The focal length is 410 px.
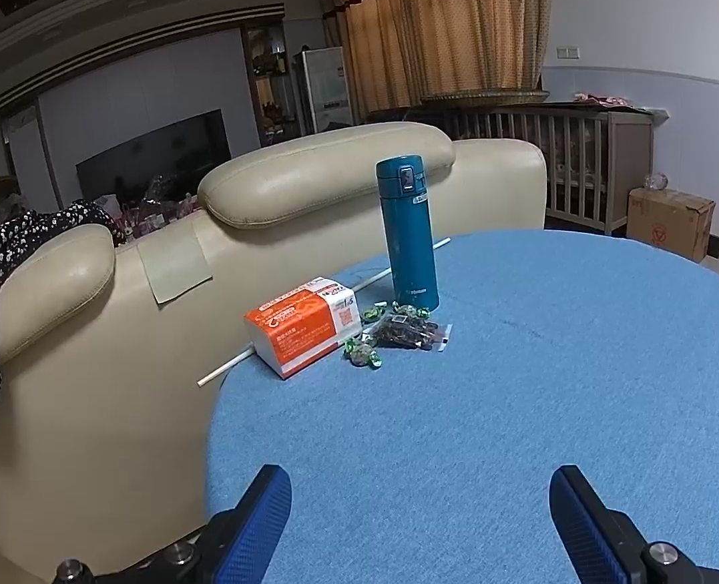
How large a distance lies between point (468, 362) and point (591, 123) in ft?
6.38

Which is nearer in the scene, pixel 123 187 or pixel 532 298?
pixel 532 298

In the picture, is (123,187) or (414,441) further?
(123,187)

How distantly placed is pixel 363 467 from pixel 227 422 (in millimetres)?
191

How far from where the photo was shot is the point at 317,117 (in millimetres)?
4395

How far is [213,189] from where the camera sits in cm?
69.3

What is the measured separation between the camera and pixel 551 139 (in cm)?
202.4

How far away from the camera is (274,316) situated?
50.8 cm

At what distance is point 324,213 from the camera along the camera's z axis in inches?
30.29

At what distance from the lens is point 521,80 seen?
8.777ft

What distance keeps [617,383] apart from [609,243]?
463 millimetres

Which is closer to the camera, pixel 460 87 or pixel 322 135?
pixel 322 135

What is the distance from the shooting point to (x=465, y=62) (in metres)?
3.00

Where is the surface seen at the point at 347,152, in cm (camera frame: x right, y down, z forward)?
(-2.8, -26.4, 74.5)

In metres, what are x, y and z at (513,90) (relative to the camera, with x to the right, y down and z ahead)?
(1.066, -1.553, 2.646)

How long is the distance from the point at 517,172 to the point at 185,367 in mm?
893

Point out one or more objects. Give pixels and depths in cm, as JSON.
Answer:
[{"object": "cream sofa", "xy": [103, 306], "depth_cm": 59.3}, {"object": "round blue table", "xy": [551, 413], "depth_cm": 36.6}, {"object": "teal flask", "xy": [408, 233], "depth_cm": 54.6}, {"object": "thin white stick", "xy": [372, 280], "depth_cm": 72.5}]

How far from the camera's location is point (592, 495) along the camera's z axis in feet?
0.27
